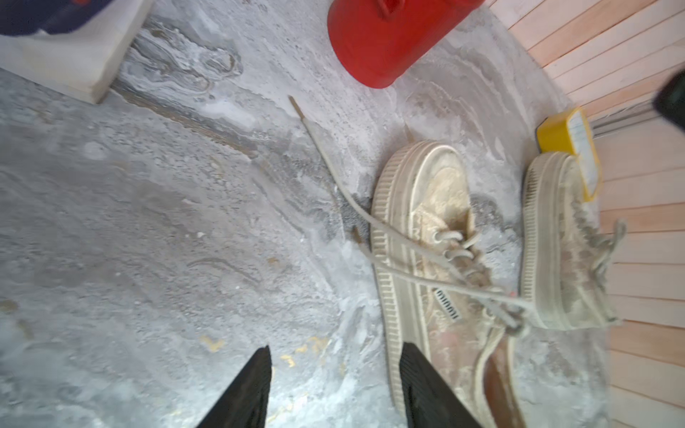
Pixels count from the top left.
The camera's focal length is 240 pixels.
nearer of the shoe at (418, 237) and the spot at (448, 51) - The shoe at (418, 237).
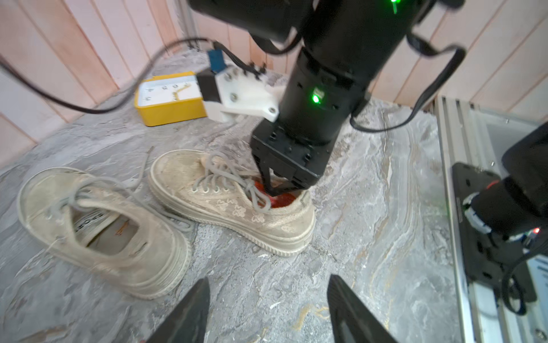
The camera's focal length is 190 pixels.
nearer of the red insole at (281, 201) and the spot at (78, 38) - The red insole at (281, 201).
